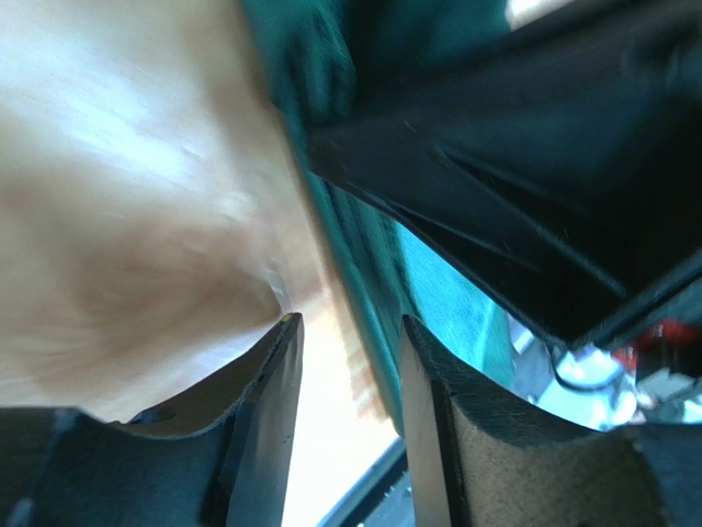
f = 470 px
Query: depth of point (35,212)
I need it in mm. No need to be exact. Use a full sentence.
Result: The camera sees point (35,212) at a depth of 95 mm.
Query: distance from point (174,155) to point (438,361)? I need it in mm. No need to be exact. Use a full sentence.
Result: The straight-line distance between point (174,155) and point (438,361) is 77 mm.
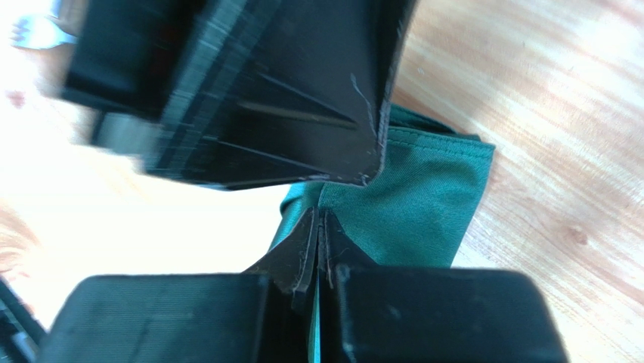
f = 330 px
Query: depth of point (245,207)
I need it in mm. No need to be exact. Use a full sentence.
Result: The camera sees point (245,207) at a depth of 194 mm.
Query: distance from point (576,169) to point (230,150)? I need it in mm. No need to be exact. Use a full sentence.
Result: The straight-line distance between point (576,169) and point (230,150) is 161 mm.
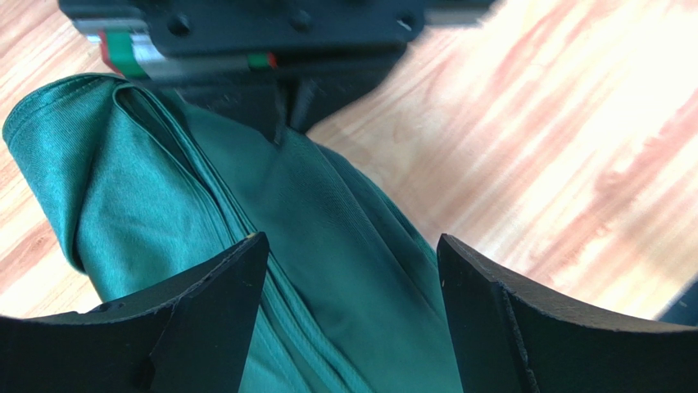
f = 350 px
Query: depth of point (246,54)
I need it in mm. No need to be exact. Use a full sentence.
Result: The camera sees point (246,54) at a depth of 64 mm.
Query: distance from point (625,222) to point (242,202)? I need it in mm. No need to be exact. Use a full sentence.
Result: The straight-line distance between point (625,222) and point (242,202) is 215 mm.
